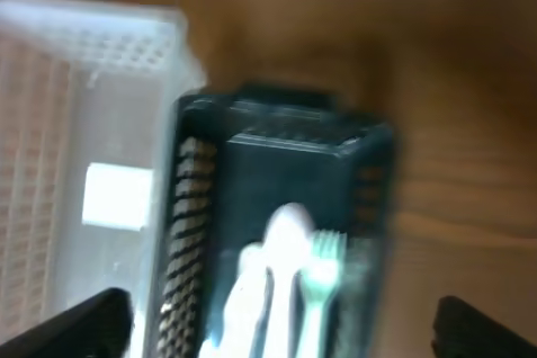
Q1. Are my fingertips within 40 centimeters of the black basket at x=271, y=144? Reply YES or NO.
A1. YES.

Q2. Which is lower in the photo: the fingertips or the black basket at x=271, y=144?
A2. The fingertips.

